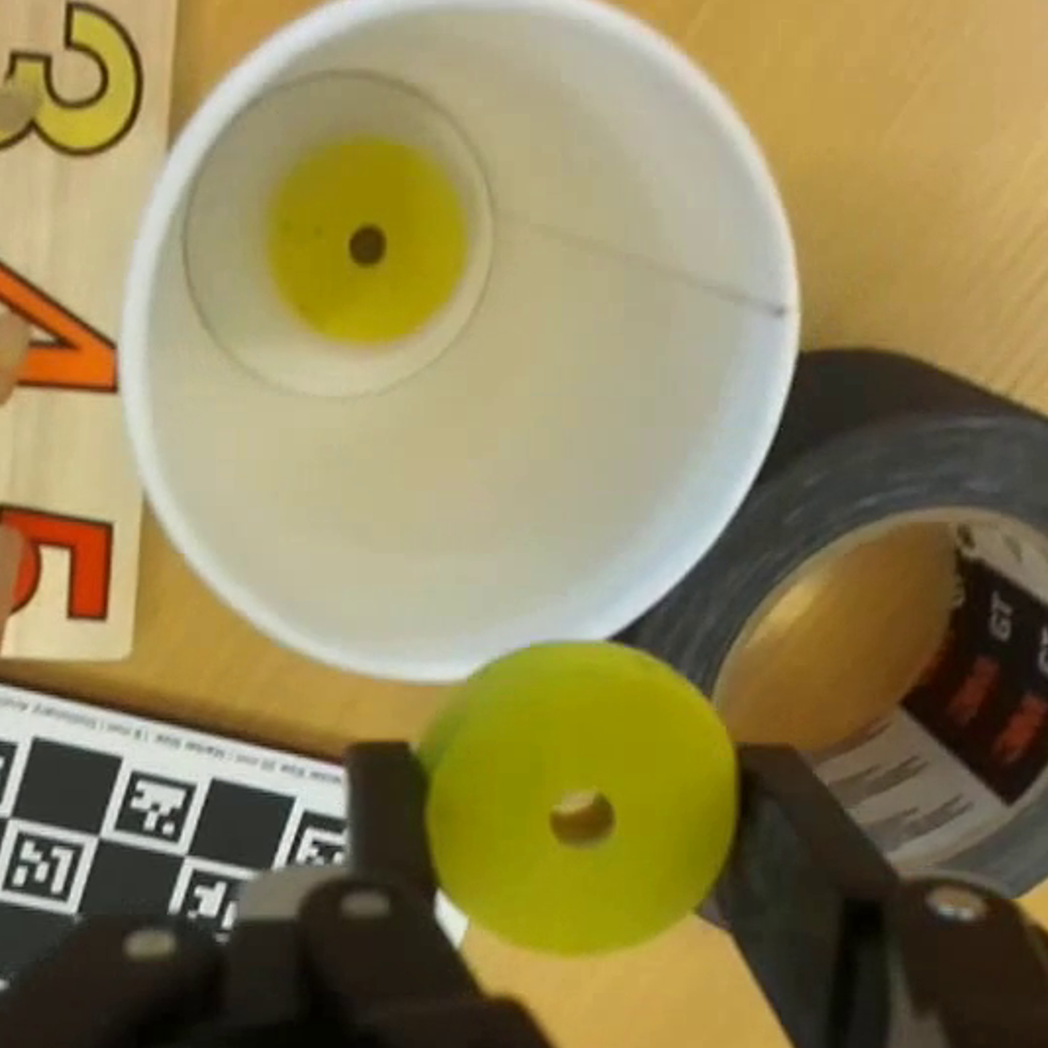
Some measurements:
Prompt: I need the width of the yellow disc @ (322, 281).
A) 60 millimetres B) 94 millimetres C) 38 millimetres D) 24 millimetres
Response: C)

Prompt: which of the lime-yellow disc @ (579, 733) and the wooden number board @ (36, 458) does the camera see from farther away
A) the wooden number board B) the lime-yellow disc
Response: A)

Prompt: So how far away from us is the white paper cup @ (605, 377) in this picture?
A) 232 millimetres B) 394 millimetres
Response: A)

